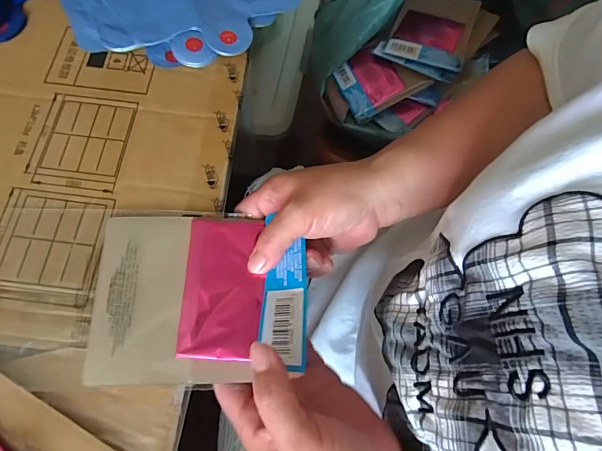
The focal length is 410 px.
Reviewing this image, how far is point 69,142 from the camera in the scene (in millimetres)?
321

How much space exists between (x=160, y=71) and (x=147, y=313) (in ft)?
0.684

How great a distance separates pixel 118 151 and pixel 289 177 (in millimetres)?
144

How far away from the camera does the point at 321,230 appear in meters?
0.284

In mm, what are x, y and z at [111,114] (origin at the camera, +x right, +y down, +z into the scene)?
(-161, -94, 333)

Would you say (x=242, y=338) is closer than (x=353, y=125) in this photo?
Yes

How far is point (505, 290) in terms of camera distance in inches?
7.39

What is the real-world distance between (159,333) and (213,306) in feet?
0.128

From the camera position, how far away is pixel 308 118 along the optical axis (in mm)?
1279

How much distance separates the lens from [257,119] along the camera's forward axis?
789 millimetres

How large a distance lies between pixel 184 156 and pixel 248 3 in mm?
168

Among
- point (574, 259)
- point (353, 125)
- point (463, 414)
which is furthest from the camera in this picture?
point (353, 125)

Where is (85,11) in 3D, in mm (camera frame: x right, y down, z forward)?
(-205, -203, 363)

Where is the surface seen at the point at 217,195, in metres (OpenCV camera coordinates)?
(-0.066, -0.025, 0.319)

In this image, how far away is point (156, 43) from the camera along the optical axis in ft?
1.137

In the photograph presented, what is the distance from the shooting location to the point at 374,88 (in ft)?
2.154

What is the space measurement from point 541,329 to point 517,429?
0.041 metres

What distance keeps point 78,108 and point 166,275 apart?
6.67 inches

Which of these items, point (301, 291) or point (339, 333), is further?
point (339, 333)

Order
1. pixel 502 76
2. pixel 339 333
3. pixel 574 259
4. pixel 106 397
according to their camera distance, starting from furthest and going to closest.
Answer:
pixel 339 333
pixel 502 76
pixel 106 397
pixel 574 259

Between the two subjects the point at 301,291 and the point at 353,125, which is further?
the point at 353,125

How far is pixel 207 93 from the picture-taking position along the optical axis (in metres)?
0.347

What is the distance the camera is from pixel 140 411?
0.268 m
